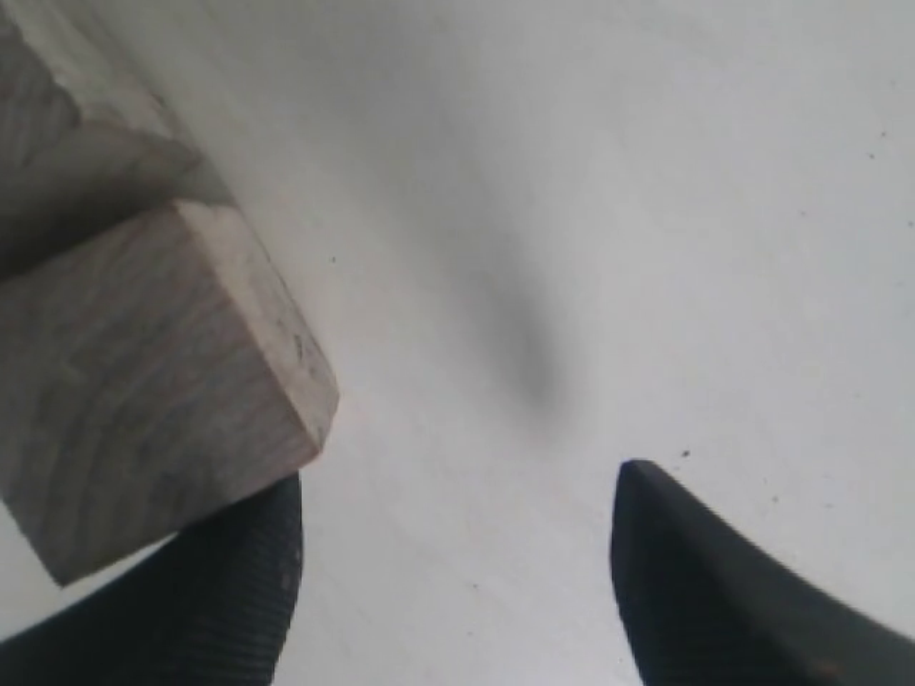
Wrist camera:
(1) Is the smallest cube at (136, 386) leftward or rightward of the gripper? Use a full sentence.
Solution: The smallest cube at (136, 386) is positioned to the gripper's left.
